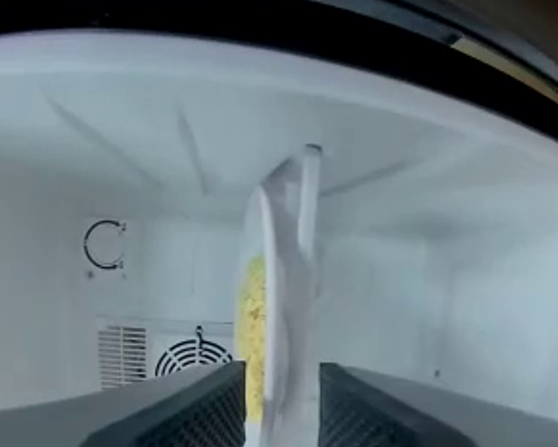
How far does the surface at (104, 344) lie from the point of view of this shot, in millimetres? Roughly is fine.
Answer:
240 mm.
Next: the surface at (190, 340) or the surface at (185, 173), which is closer to the camera?
Answer:
The surface at (185, 173).
What's the range from the camera to the surface at (69, 87), in millimetres? Roughly is fine.
Answer:
82 mm.
Find the depth of the surface at (493, 305). (Unit: millimetres) Roughly is fine.
Answer:
223 mm.
What's the distance between the surface at (493, 305) and the surface at (171, 281), in millimetres? Roughly is fine.
Answer:
296 mm.
What is the Euclidean distance between the surface at (190, 340) and the surface at (185, 173), in millimetres? Roughly is fine.
Answer:
171 mm.
What's the camera depth reading for the surface at (171, 281), in millimetres? Roughly is fine.
Answer:
256 mm.
Checking: how far is the surface at (56, 325) from my camera right now, in millimetres? Roughly is fine.
Answer:
216 mm.
